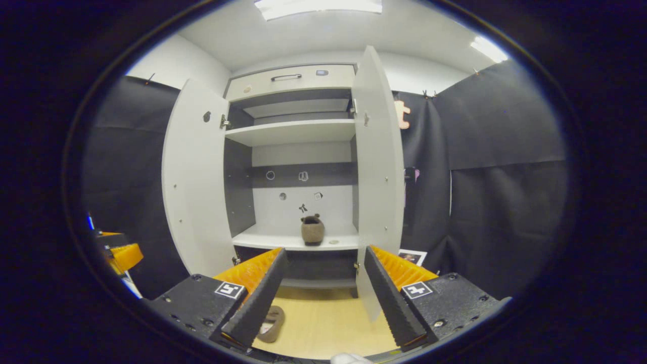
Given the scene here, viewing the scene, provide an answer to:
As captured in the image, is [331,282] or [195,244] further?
[331,282]

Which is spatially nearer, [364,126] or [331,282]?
[364,126]

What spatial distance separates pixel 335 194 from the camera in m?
0.78

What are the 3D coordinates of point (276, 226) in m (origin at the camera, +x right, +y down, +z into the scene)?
(-0.229, 0.225, 0.740)

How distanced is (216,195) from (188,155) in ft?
0.61

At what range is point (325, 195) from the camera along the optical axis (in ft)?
2.57

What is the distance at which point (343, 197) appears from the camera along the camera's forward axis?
2.567 feet

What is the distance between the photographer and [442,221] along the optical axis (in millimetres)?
954

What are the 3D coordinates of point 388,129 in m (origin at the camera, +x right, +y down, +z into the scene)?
(0.107, -0.104, 0.238)

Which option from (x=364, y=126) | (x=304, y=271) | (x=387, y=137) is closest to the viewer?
(x=387, y=137)

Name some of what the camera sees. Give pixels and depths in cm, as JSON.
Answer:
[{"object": "printed sheet", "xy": [411, 257], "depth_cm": 68.1}]

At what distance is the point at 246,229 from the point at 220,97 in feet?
2.07

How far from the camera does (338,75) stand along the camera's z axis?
45.6cm

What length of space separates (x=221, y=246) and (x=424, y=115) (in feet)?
4.96

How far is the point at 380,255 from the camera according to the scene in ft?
0.41

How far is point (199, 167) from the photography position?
35.5 centimetres

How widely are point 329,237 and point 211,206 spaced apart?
440mm

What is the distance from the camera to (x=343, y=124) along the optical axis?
19.72 inches
